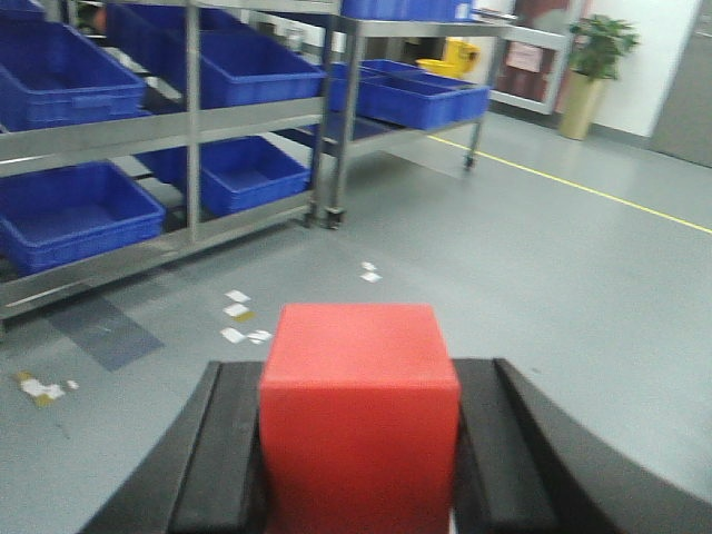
> Of point [692, 367] and point [365, 472], is the latter farther from the camera? Write 1 for yes and 0 for no.
0
> What depth does the camera see point [678, 421] at (feet)? Leave out the unit.
4.6
> If you measured straight from point [692, 367] to point [678, 421] with a ruler, what would you get (feet)? Leave out the unit.
1.2
> Tell me the distance between point [365, 472] and point [247, 35]. In feet, please. Leave out the unit.
6.8
> depth of point [51, 184]
In feet, please. Leave out the unit.
5.8
